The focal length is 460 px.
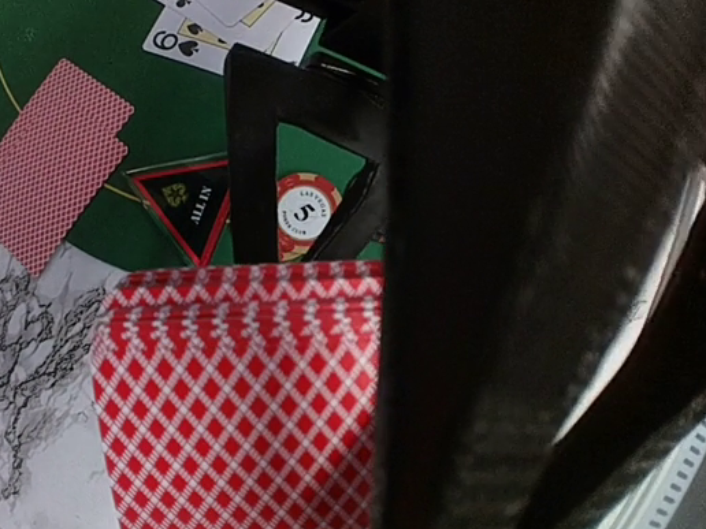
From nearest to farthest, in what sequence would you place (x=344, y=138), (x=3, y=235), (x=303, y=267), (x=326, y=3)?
(x=303, y=267) < (x=326, y=3) < (x=344, y=138) < (x=3, y=235)

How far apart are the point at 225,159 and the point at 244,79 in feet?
0.396

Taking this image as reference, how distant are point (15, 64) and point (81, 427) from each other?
0.217 metres

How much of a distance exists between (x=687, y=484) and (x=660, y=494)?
1.34 inches

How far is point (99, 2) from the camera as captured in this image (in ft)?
0.707

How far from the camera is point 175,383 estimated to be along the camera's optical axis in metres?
0.053

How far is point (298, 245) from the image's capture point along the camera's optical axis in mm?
221

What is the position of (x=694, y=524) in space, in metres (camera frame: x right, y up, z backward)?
(0.296, -0.222, -0.280)

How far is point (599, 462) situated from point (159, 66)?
0.259 meters

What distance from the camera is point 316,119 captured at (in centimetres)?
11.8

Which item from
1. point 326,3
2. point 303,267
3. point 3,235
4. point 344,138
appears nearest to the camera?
point 303,267

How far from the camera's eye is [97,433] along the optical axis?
0.214 metres

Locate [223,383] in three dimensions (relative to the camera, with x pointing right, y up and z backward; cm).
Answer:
(-1.6, -1.5, -5.5)

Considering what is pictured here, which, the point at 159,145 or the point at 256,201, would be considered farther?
the point at 159,145

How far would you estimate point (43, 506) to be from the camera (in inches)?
8.10

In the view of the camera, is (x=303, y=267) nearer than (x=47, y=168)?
Yes

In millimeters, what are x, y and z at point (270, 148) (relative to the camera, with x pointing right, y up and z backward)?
(-21, 30, -115)

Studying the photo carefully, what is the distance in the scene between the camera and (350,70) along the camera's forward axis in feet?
0.388

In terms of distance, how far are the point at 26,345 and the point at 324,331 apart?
0.772 ft

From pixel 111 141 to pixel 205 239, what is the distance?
0.077 m

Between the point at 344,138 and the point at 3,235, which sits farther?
the point at 3,235

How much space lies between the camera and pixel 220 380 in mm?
54

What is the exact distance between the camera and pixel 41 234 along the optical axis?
20.9 centimetres
